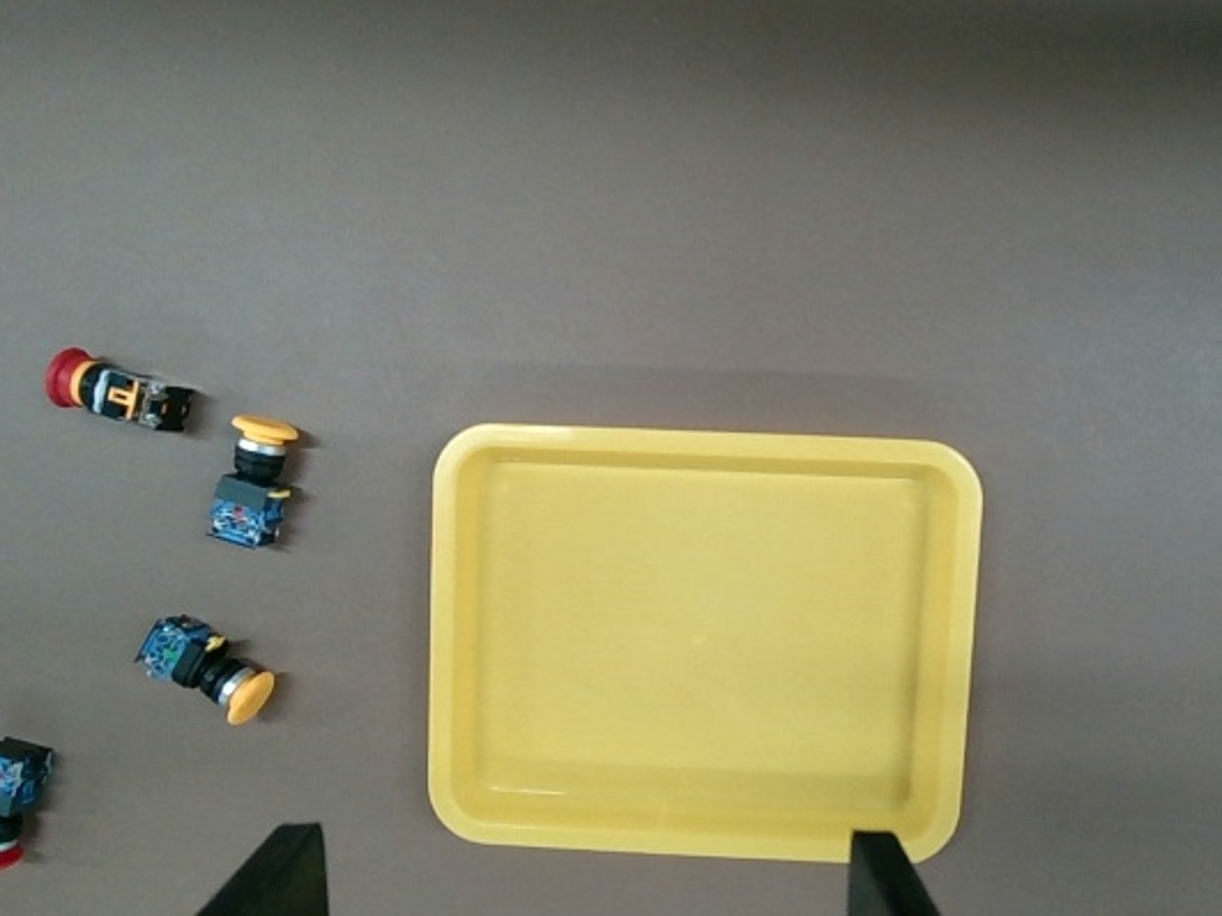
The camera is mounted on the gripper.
The distance from the camera to the yellow cap at (245,703) is 56.0 cm.
The breadth of the yellow tray is about 33.1 cm.
The distance between the lens and the yellow tray is 57.5 cm.
